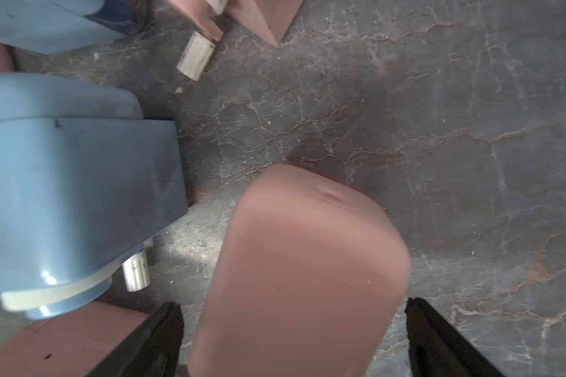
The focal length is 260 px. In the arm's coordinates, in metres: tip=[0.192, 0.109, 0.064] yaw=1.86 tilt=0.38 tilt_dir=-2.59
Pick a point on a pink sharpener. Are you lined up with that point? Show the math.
Pink sharpener: at (306, 279)
Going straight down, the gripper lands at: (292, 322)
Offset right in the picture ≈ 0.006 m
Offset up in the picture ≈ 0.022 m
Picture right, in the arm's axes = (cos(yaw), sin(yaw)) = (cos(1.86), sin(1.86)) = (-0.285, 0.958)
Picture up, in the arm's axes = (-sin(yaw), cos(yaw)) = (-0.958, -0.285)
Move = offset right × picture right + offset up × picture up = 0.006 × (-0.285, 0.958) + 0.022 × (-0.958, -0.285) = (-0.023, -0.001) m
Goal = tip + move = (0.192, 0.109) + (-0.023, -0.001) = (0.169, 0.108) m
Length of the move = √((-0.023)² + (-0.001)²) = 0.023 m
Lined up (within 0.02 m)? 0.023 ≥ 0.02, so no
